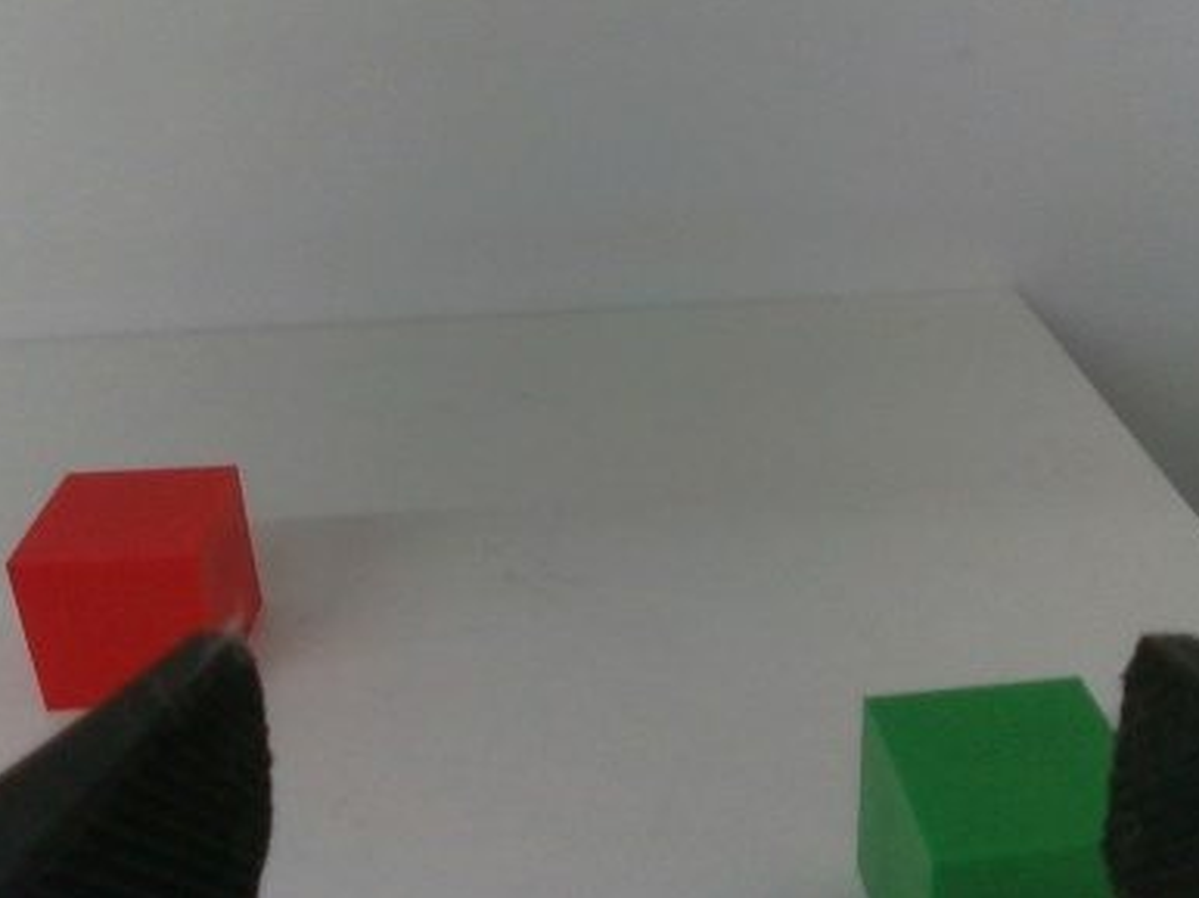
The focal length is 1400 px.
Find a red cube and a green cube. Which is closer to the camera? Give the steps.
Red cube: at (135, 554), depth ≈ 38.3 cm
Green cube: at (983, 756), depth ≈ 28.9 cm
Depths: 28.9 < 38.3
Closer: green cube
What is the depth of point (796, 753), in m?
0.374
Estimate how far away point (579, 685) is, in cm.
40.5
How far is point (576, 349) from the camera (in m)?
0.621
